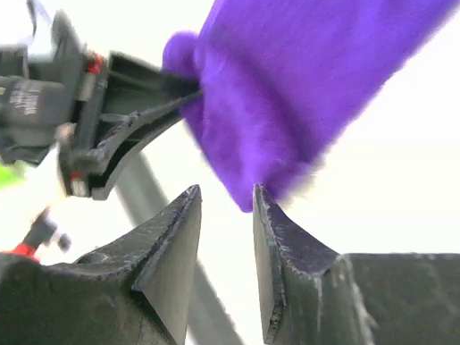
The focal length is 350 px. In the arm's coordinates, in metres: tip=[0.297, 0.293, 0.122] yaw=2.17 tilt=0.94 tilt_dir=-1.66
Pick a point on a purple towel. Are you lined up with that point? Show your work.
Purple towel: at (315, 19)
Where the gripper would land if it went straight down: (367, 136)
Gap right in the picture: about -0.042 m
Gap up in the picture: about 0.072 m
Picture right, in the arm's axes = (cos(yaw), sin(yaw)) = (cos(2.17), sin(2.17)) = (-0.564, 0.826)
Picture up, in the arm's axes = (-sin(yaw), cos(yaw)) = (-0.826, -0.564)
Move = gap right * picture right + gap up * picture up = -0.042 * (-0.564, 0.826) + 0.072 * (-0.826, -0.564) = (-0.036, -0.075) m
Goal = tip + move = (0.297, 0.293) + (-0.036, -0.075) = (0.261, 0.218) m
Distance to move = sqrt((-0.036)^2 + (-0.075)^2) = 0.083 m
Lined up (within 0.02 m)? 0.083 >= 0.02, so no
